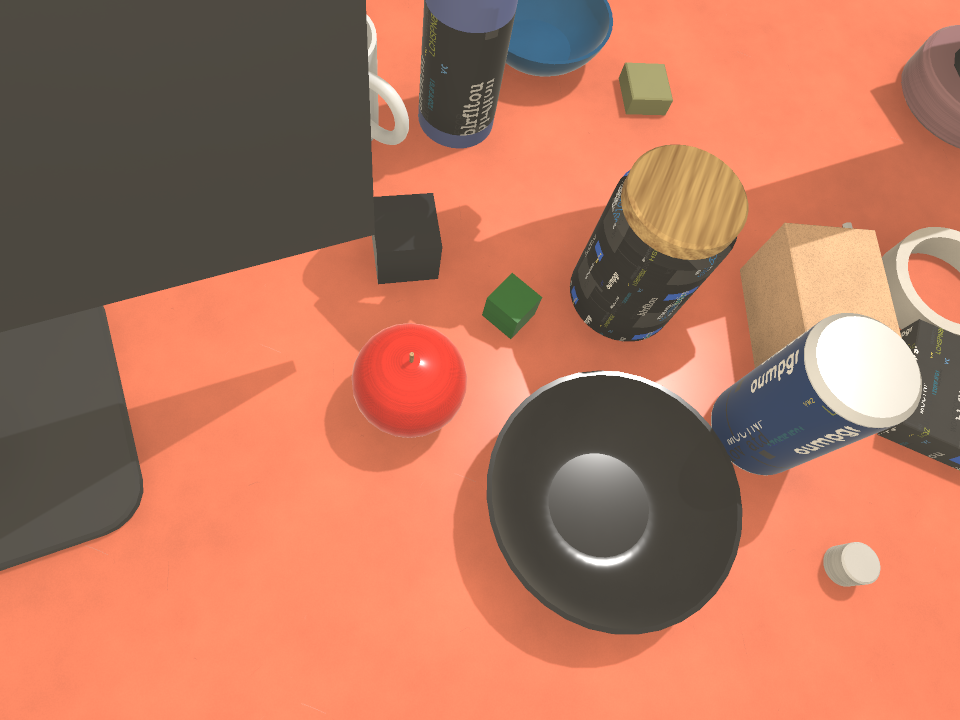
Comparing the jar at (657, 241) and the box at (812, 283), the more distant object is the box.
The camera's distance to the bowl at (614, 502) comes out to 432 millimeters.
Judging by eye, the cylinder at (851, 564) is 417 millimeters from the camera.
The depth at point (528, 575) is 381 millimeters.
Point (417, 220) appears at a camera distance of 447 millimeters.
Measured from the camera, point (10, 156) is 230 millimeters away.
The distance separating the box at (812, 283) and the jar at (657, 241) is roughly 140 millimeters.
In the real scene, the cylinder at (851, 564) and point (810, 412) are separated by 125 millimeters, point to point.
